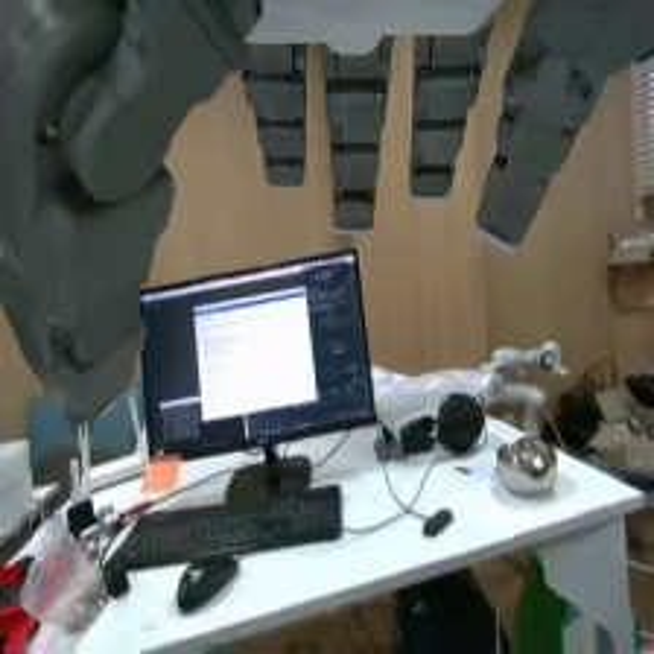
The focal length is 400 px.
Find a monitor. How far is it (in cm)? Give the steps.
Pixel: (261, 354)
Endpoints: (143, 376), (366, 349)
Apparent span = √((366 - 143)² + (376 - 349)²) = 225 px
Physical span ≈ 53.7 cm
Depth = focal length · physical span / apparent span = 400 · 53.7 / 225 = 95.5 cm
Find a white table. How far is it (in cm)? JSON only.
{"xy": [480, 512], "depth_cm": 72.4}
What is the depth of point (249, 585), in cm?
64.8
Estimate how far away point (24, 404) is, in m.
2.413
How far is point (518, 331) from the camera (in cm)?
291.9
